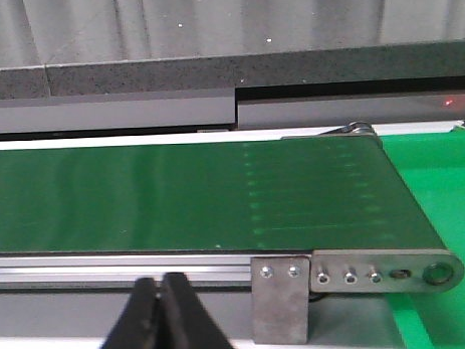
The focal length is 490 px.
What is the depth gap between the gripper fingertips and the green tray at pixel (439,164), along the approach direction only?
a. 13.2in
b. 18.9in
a. 13.2in
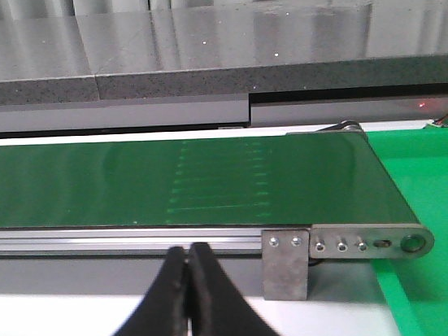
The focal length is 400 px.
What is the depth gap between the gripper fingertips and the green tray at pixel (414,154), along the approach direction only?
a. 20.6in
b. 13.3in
b. 13.3in
